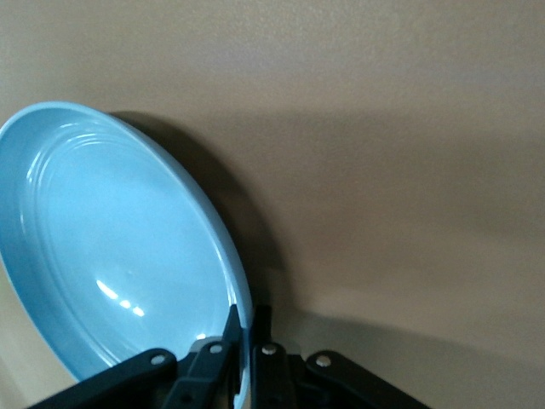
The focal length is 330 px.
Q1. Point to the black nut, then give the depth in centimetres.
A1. No black nut visible

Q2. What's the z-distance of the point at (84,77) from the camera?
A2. Approximately 17.5cm

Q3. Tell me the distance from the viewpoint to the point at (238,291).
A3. Approximately 13.7cm

